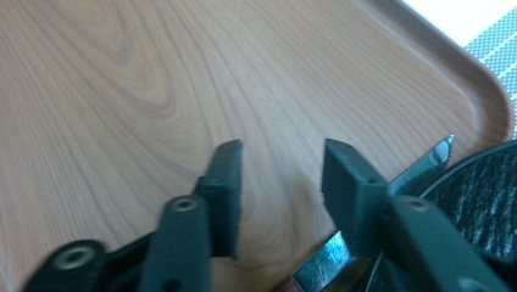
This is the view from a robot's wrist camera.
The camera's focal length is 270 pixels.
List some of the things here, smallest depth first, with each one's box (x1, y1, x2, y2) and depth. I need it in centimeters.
black textured bowl: [421, 141, 517, 260], 11.4 cm
shiny metal knife: [271, 135, 454, 292], 12.3 cm

